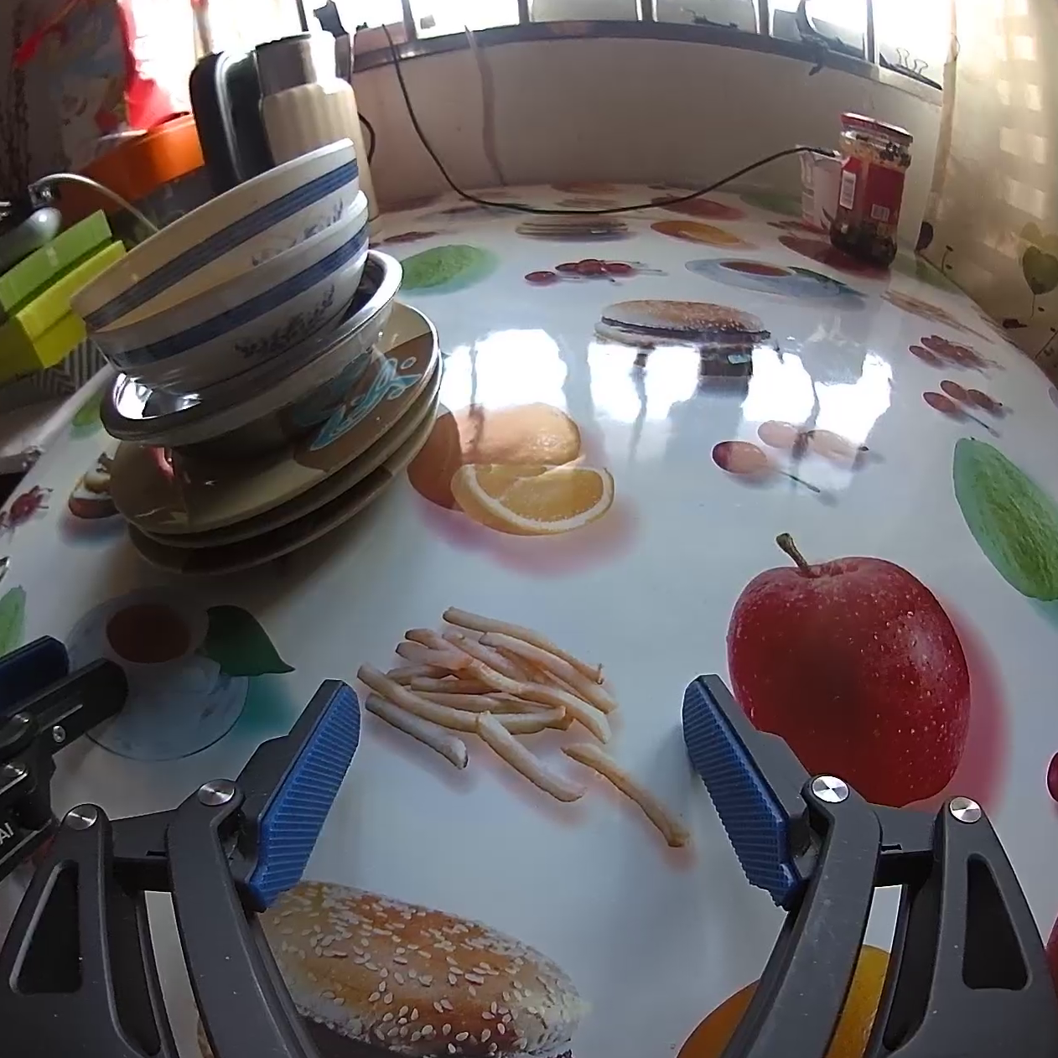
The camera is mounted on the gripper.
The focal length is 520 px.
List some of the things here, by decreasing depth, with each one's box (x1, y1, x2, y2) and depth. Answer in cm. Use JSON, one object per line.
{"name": "beige plate", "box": [151, 361, 443, 548], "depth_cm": 17.3}
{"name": "beige plate", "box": [112, 303, 439, 535], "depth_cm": 15.3}
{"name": "beige plate", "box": [128, 394, 437, 575], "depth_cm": 15.0}
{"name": "metal bowl", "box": [101, 251, 402, 458], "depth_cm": 13.7}
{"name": "white bowl", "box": [90, 194, 368, 393], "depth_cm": 11.8}
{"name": "white bowl", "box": [70, 139, 359, 331], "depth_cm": 10.4}

